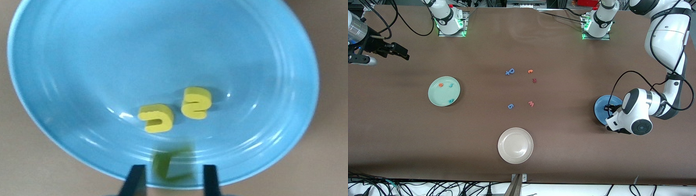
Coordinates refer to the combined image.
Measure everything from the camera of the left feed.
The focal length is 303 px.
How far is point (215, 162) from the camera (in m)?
0.24
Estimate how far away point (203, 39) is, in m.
0.19
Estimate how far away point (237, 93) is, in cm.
20.7
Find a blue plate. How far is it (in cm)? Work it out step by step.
Pixel: (34, 17)
Edges: (9, 28), (316, 104)
Span in the image = √((316 - 9)² + (104 - 28)²) = 316 px
True span ≈ 18.6 cm
Depth = focal length × true span / span in the image = 303 × 18.6 / 316 = 17.8 cm
